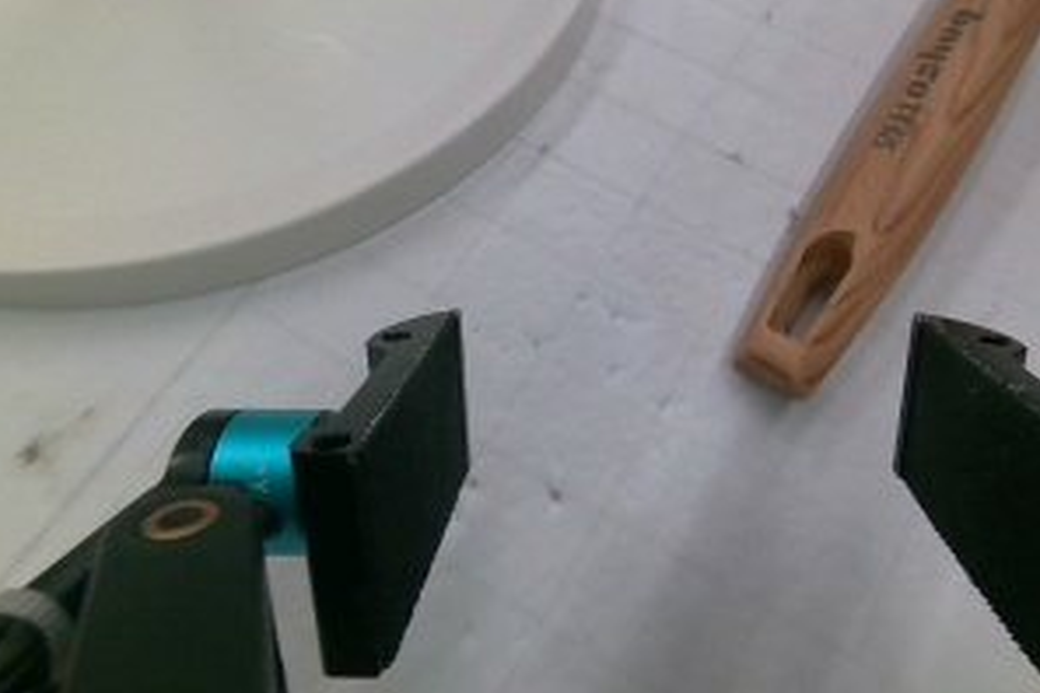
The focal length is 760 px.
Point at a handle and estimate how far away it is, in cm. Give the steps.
Location: (919, 134)
Edge pixels: (866, 121), (959, 178)
Size in pixels = sqrt((959 - 866)^2 + (178 - 121)^2) = 109 px
Physical size: about 2.1 cm
Distance from the camera = focal length * physical size / size in pixels = 760 * 2.1 / 109 = 14.6 cm
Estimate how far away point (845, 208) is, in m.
0.140
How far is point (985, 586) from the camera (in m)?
0.083
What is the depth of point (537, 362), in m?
0.142
